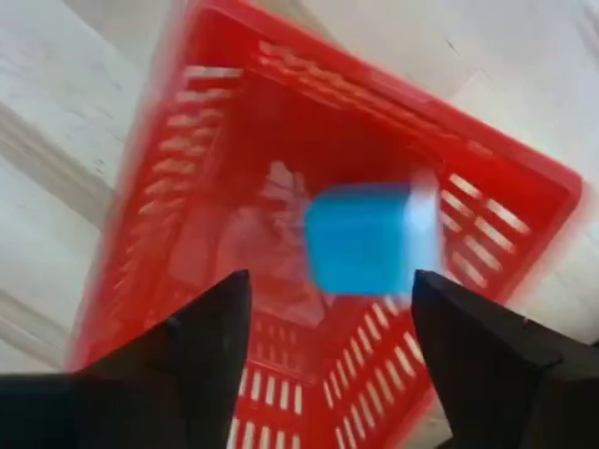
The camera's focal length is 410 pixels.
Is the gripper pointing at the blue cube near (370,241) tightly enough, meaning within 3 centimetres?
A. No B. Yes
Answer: B
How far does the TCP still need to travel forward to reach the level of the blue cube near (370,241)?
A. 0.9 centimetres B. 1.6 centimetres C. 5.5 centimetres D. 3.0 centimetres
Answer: D
